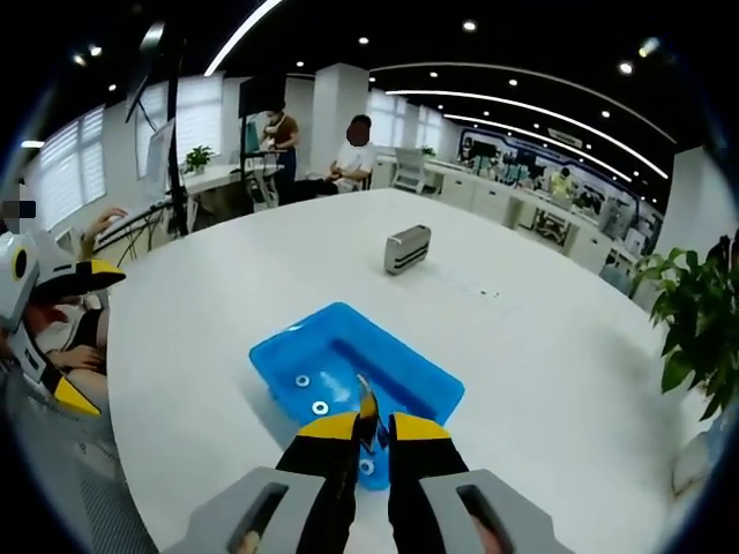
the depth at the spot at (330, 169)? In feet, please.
roughly 6.8 feet
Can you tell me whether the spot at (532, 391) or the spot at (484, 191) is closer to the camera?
the spot at (532, 391)
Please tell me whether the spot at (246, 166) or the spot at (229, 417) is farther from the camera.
the spot at (246, 166)
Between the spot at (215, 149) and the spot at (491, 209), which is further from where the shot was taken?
the spot at (215, 149)
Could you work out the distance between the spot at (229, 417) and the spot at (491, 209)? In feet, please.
roughly 8.3 feet
